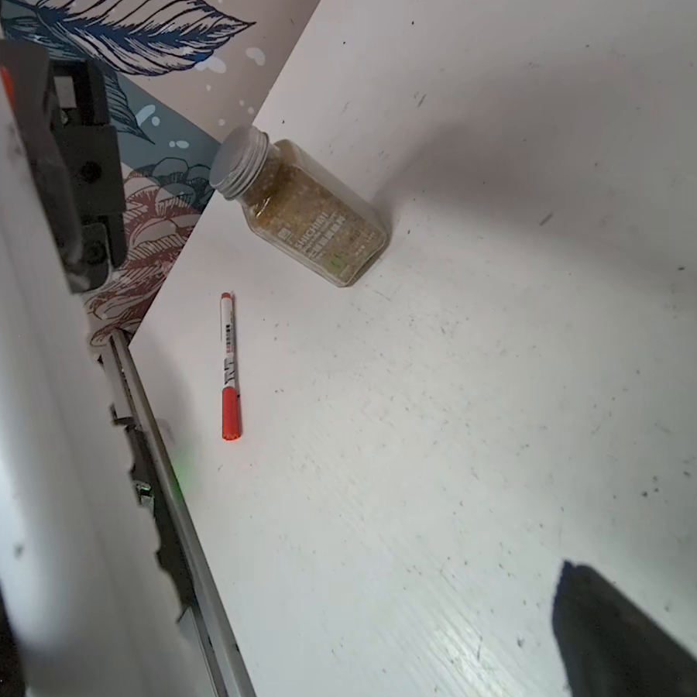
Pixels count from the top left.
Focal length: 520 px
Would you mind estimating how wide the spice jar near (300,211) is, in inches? 2.1
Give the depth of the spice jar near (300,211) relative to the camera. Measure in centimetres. 31.5
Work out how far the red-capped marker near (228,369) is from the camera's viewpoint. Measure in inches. 16.8
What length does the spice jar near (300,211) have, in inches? 4.7
